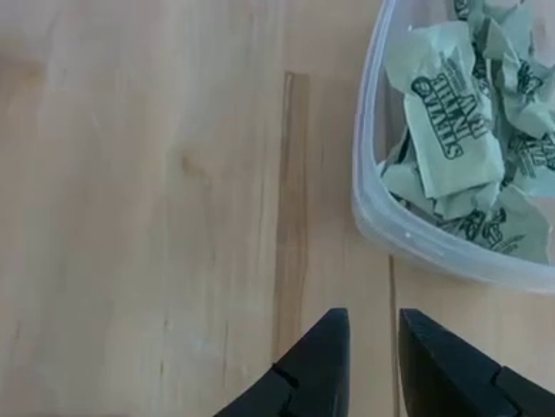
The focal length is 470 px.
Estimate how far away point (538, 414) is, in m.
0.061
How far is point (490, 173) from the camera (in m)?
0.170
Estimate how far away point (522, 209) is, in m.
0.156
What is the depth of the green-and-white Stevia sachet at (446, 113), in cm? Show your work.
Actual size ≈ 5.9 cm
Endpoints: (420, 29), (469, 187)
Apparent size = √((469 − 420)² + (187 − 29)²) = 165 px
Distance = focal length × actual size ÷ apparent size = 470 × 5.9 ÷ 165 = 16.8 cm
